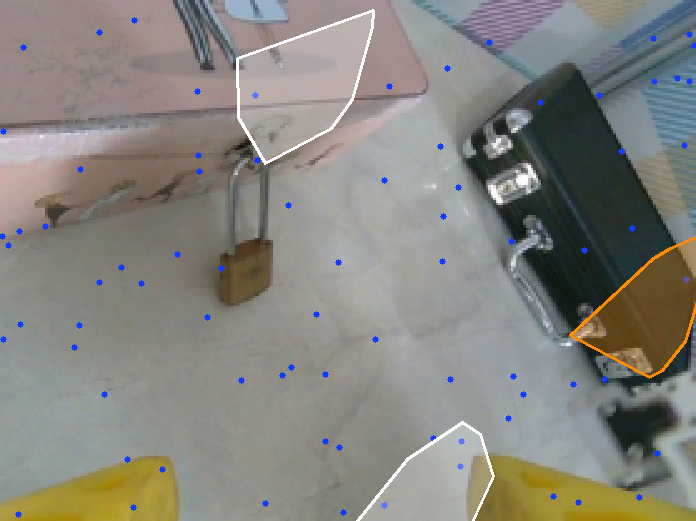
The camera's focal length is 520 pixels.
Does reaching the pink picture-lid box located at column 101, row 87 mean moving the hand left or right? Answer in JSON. {"result": "left"}
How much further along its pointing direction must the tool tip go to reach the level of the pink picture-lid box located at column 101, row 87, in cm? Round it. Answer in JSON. {"result_cm": 10}
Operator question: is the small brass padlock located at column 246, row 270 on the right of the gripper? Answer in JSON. {"result": false}
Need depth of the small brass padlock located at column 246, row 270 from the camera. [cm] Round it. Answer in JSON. {"result_cm": 25}
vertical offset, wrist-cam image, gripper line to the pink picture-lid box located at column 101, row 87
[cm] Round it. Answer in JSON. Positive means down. {"down_cm": -6}
